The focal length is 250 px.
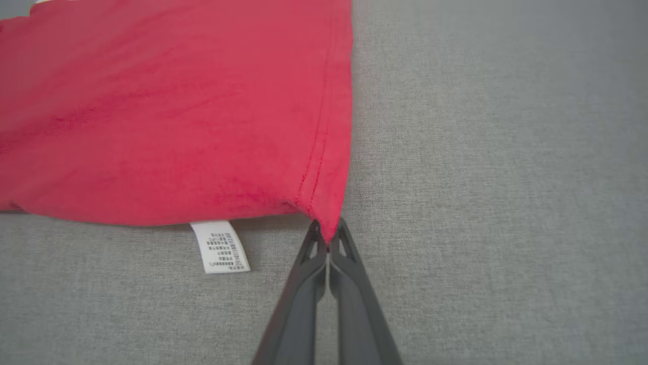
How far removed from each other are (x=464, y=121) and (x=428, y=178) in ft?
0.15

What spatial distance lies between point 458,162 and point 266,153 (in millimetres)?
108

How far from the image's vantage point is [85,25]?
0.19m

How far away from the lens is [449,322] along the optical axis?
114mm

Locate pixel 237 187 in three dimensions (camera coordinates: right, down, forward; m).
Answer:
(-0.045, 0.003, 0.132)

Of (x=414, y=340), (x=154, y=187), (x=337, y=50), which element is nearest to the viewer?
(x=414, y=340)

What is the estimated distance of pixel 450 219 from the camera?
131 millimetres

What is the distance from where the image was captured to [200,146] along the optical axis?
14.4cm

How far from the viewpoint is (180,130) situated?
0.15 m

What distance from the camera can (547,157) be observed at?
0.462ft

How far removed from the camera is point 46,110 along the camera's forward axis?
156 mm

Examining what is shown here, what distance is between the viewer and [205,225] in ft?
0.42

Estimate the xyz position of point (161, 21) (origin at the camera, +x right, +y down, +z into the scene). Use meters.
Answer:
(-0.120, -0.120, 0.183)

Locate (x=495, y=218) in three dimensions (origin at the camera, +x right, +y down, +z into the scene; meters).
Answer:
(0.090, 0.019, 0.130)

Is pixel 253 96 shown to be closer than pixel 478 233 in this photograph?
No

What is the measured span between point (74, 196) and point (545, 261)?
25.3cm

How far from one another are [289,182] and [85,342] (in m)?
0.13

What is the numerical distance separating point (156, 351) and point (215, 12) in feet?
0.71

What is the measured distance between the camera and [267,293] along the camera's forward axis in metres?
0.12

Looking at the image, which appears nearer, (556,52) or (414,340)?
(414,340)

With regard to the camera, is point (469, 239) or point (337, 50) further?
point (337, 50)

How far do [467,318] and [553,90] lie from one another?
15.5 cm

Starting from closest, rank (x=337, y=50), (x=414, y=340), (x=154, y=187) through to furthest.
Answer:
(x=414, y=340) → (x=154, y=187) → (x=337, y=50)
